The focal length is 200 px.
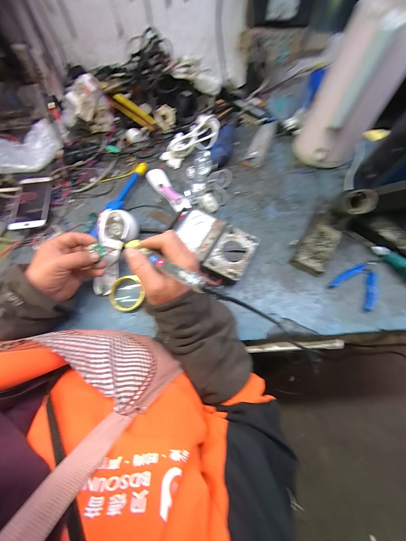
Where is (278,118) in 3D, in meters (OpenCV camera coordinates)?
(0.231, -0.465, 0.600)

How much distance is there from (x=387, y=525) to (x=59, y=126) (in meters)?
1.810

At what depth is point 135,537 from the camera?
0.363 ft

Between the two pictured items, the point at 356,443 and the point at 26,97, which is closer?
the point at 26,97

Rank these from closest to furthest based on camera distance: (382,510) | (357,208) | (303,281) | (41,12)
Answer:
(357,208) → (303,281) → (41,12) → (382,510)

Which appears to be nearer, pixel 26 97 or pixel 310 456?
pixel 26 97

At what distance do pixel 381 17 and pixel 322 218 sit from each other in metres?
0.305

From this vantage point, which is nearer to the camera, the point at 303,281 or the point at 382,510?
the point at 303,281

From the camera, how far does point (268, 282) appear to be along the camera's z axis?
409 mm

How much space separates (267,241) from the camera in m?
0.447

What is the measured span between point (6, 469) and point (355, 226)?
60.5 cm

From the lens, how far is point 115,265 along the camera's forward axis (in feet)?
1.305

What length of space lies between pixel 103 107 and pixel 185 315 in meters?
0.658

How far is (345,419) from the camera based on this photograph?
3.134 ft

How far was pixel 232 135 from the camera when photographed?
0.567m

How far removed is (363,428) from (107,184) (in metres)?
1.486

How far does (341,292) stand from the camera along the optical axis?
0.397m

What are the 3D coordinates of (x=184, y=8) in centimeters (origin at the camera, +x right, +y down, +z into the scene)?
(-4.4, -62.0, 46.2)

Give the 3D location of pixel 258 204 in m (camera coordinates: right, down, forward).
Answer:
(0.141, -0.167, 0.493)

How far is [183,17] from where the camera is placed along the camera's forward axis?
0.487 m

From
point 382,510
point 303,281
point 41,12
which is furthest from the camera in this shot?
point 382,510

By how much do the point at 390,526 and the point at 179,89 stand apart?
180.6cm

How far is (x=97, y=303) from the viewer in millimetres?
393
